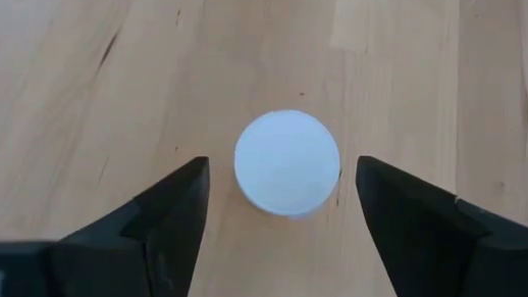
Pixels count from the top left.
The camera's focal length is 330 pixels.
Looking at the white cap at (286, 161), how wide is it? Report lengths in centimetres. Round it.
4 cm
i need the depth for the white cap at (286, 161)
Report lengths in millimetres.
136 mm
